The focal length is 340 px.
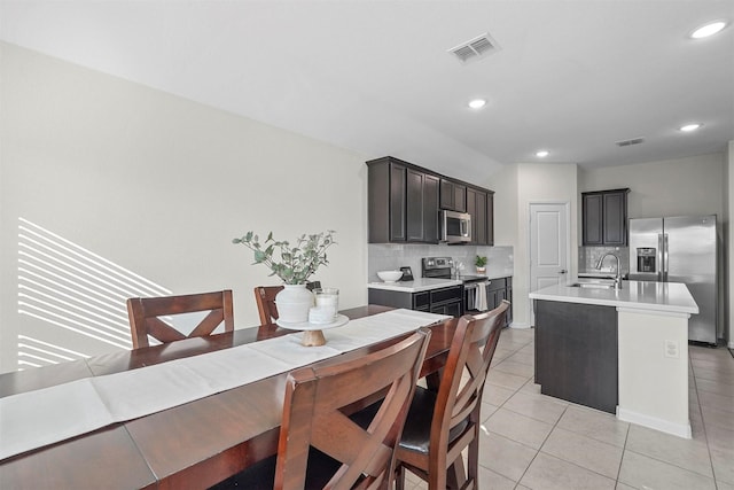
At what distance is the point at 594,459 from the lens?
6.76ft

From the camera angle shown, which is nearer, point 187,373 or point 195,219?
point 187,373

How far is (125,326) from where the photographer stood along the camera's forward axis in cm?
226

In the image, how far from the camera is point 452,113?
350 centimetres

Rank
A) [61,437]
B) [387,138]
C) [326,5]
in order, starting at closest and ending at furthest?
[61,437]
[326,5]
[387,138]

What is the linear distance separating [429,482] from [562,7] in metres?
2.56

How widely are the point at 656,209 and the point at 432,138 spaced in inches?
163

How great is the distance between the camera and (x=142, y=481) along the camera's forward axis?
64 cm

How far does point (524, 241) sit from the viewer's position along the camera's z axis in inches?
219

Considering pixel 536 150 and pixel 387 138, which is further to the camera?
pixel 536 150

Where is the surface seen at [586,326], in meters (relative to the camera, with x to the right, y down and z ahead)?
(1.77, 0.66, 2.75)

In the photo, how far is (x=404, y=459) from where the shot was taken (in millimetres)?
1271

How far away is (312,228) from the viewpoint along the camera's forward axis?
11.3 ft

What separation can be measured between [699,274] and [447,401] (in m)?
5.35

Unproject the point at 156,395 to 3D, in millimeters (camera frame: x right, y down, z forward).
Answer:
(-619, 442, 1004)

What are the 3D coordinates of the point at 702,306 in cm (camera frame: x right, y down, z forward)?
(443, 82, 450)

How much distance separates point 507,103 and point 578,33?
107 cm

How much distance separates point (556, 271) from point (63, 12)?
20.4 feet

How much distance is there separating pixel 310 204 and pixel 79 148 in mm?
1793

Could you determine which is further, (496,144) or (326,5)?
(496,144)

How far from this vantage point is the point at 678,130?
4.09m

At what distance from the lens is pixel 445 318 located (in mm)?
2119

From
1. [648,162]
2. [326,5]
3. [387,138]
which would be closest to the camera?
[326,5]
